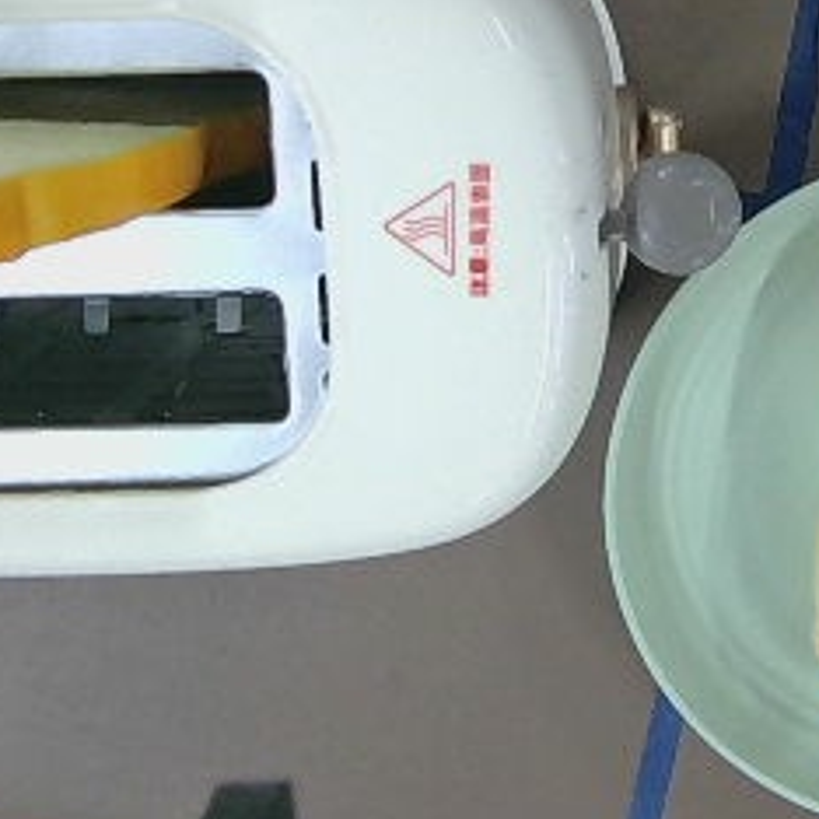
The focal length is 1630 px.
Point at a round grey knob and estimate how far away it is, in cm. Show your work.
Position in the image: (680, 204)
Endpoints: (635, 253), (719, 169)
Span in the image = √((719 - 635)² + (253 - 169)²) = 119 px
True span ≈ 2.3 cm
Distance = focal length × true span / span in the image = 1630 × 2.3 / 119 = 31.5 cm
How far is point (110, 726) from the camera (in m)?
0.477
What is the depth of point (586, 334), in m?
0.303
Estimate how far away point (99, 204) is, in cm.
27.3
